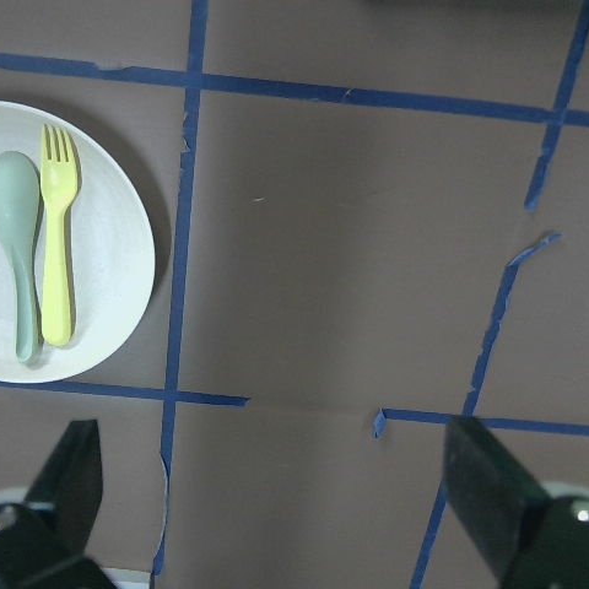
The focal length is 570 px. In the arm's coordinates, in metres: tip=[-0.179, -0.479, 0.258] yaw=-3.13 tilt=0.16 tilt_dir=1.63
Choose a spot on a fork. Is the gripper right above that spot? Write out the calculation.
Fork: at (57, 156)
Where the gripper would land: (250, 216)
Offset right in the image ≈ -0.126 m
Offset up in the image ≈ 0.045 m
Image right, in the arm's axes = (cos(yaw), sin(yaw)) = (cos(-3.13), sin(-3.13)) = (-1.000, -0.012)
Image up, in the arm's axes = (-sin(yaw), cos(yaw)) = (0.012, -1.000)
Move = offset right · image right + offset up · image up = -0.126 · (-1.000, -0.012) + 0.045 · (0.012, -1.000) = (0.127, -0.043) m
Goal = tip + move = (-0.179, -0.479) + (0.127, -0.043) = (-0.052, -0.522) m
Distance to move = √(0.127² + (-0.043)²) = 0.134 m
Lined up (within 0.02 m)? 0.134 ≥ 0.02, so no
